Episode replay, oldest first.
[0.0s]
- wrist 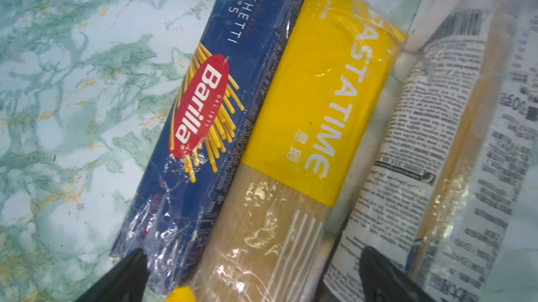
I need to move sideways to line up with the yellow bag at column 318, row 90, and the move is 0.052 m right.
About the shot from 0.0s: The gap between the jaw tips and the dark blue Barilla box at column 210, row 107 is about 0.108 m.
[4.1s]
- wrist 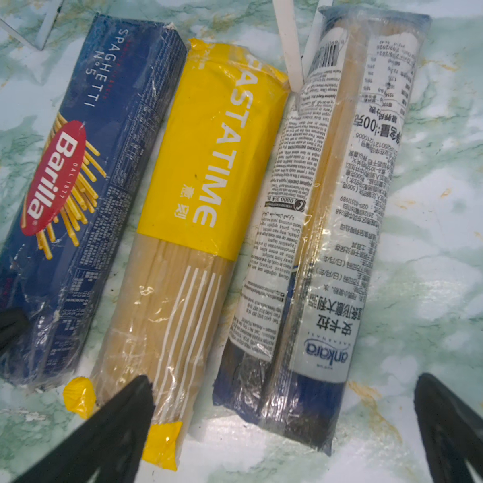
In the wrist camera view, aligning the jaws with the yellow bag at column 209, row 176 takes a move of 0.045 m left and 0.037 m up.
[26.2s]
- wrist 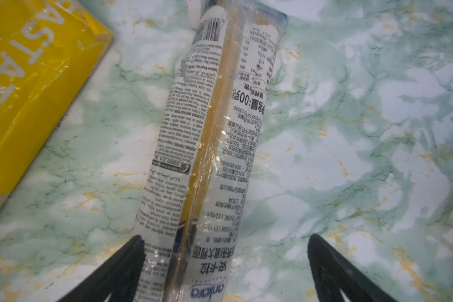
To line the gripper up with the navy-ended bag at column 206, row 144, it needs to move 0.011 m left.
